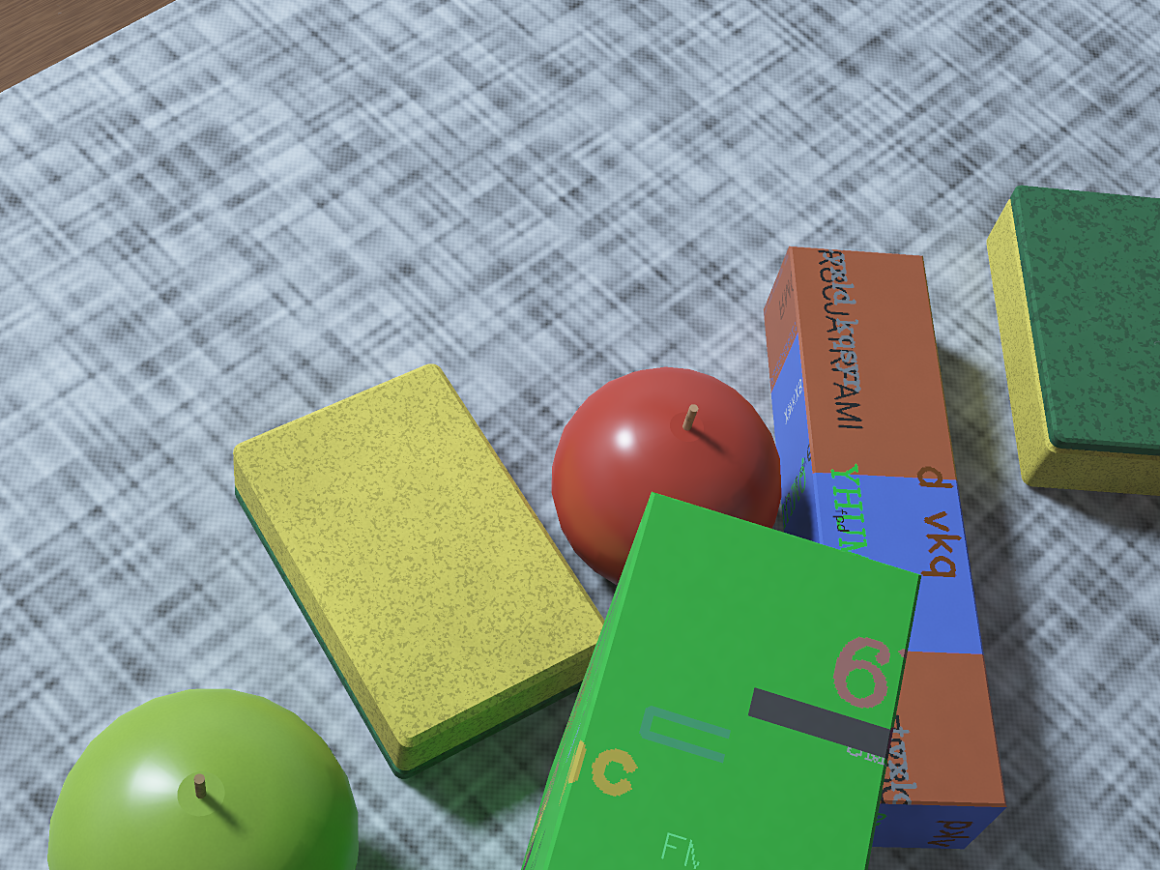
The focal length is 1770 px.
[request] depth of the box at pixel (888, 510)
No need to be exact. Tell me briefly.
[reply] Measured from the camera, the box at pixel (888, 510) is 53cm away.
[request] depth of pixel (973, 528)
No need to be exact. Tell me briefly.
[reply] Measured from the camera, pixel (973, 528) is 58cm away.
[request] depth of the sponge at pixel (418, 566)
No need to be exact. Tell me briefly.
[reply] Measured from the camera, the sponge at pixel (418, 566) is 51cm away.
